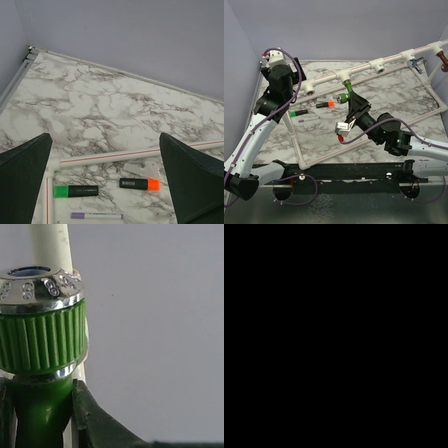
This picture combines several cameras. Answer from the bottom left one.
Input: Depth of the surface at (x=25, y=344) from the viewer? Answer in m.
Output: 0.100 meters
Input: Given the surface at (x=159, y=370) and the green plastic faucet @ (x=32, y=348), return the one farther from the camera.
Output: The surface at (x=159, y=370)
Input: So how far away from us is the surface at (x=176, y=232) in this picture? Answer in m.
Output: 0.687 meters
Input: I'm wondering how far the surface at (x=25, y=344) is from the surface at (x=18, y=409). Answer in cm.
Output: 2.9 centimeters
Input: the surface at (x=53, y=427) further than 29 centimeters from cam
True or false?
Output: False
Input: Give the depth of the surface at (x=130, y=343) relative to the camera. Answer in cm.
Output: 69.9 centimeters
